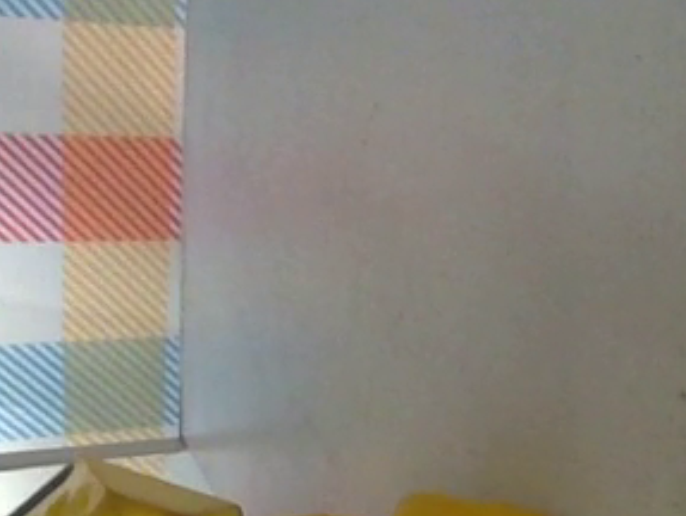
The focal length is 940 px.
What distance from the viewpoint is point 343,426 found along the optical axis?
18.9 centimetres

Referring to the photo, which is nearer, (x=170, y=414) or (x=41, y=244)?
(x=41, y=244)

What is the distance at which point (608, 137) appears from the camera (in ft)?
0.351

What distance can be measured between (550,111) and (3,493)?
31.14 inches

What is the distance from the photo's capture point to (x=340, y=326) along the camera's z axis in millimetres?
189

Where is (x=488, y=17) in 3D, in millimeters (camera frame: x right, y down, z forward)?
(20, -33, 131)

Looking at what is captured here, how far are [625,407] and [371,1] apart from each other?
9.4 centimetres

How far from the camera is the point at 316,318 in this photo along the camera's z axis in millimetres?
203

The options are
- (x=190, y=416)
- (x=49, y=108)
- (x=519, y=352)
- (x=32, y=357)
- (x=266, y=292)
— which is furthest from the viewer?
(x=32, y=357)

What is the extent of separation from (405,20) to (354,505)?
0.306 feet

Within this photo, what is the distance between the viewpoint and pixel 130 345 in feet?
2.679

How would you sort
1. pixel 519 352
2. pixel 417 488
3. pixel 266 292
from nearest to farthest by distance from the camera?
pixel 519 352 < pixel 417 488 < pixel 266 292

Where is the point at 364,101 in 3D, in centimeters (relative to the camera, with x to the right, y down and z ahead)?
(0.4, -2.9, 17.3)

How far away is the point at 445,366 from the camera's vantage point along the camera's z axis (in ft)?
0.481

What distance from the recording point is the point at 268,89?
0.753ft

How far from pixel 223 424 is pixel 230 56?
108 millimetres

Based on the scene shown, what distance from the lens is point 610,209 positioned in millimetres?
107

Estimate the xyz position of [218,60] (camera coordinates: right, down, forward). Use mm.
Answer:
(-36, -57, 274)

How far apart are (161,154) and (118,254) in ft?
0.299

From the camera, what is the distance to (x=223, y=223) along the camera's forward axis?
10.82 inches

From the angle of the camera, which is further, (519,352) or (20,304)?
(20,304)

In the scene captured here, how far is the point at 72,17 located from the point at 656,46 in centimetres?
69.1
